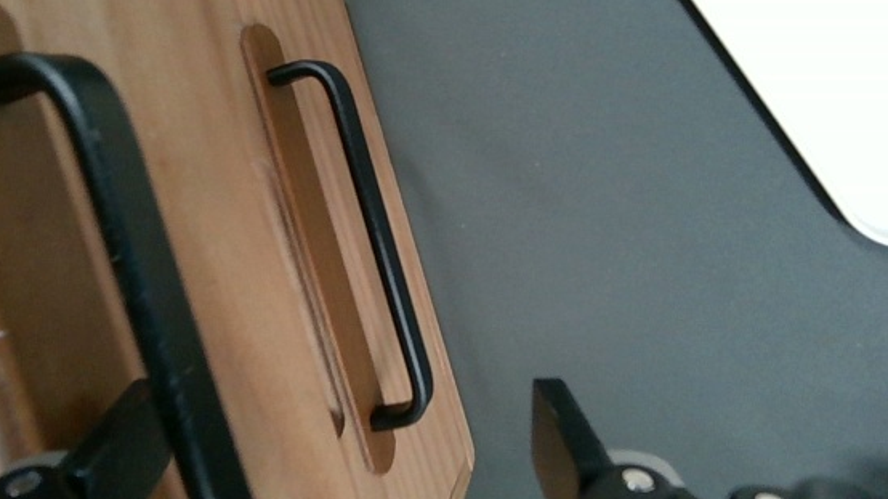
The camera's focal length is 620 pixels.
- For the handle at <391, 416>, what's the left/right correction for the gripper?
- Something like 1.3 cm right.
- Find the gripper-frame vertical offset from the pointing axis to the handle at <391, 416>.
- Go 7.0 cm down.
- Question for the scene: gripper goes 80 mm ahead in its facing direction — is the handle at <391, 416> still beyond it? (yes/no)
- yes
